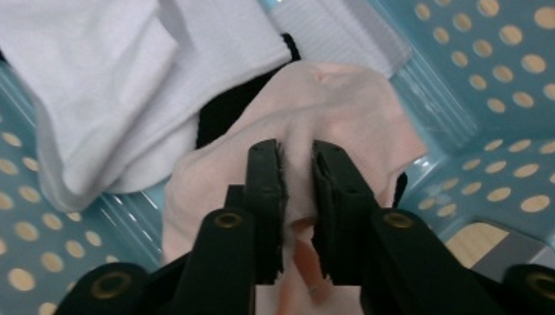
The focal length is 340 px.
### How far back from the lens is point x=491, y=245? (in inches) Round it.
Looks like 5 in.

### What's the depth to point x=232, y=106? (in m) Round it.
The camera is 0.15 m from point x=232, y=106.

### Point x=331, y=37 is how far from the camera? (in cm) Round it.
18 cm or so.

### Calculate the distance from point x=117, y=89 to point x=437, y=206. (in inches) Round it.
The distance is about 6 in.

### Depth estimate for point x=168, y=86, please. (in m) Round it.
0.15 m.

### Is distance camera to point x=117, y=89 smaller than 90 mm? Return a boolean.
False

